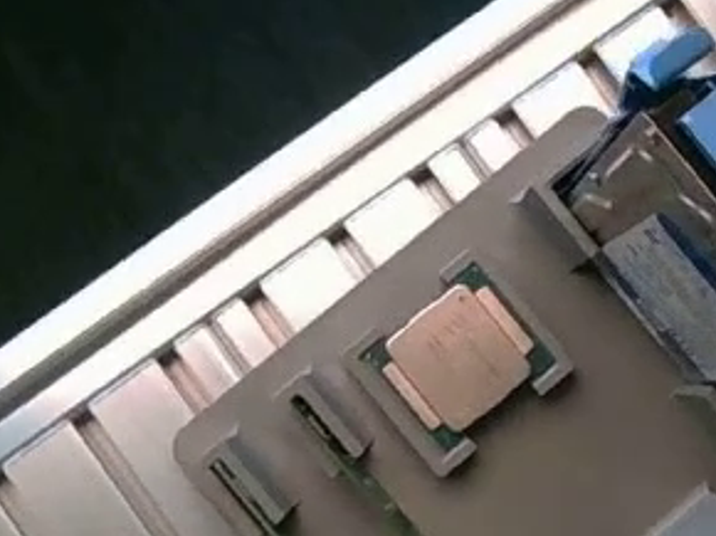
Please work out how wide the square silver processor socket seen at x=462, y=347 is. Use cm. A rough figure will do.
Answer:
5
